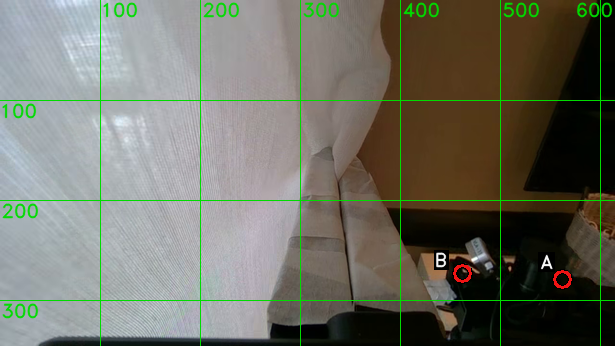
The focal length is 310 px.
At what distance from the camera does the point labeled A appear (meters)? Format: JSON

{"answer_m": 0.435}

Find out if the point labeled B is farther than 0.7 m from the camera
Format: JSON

{"answer": false}

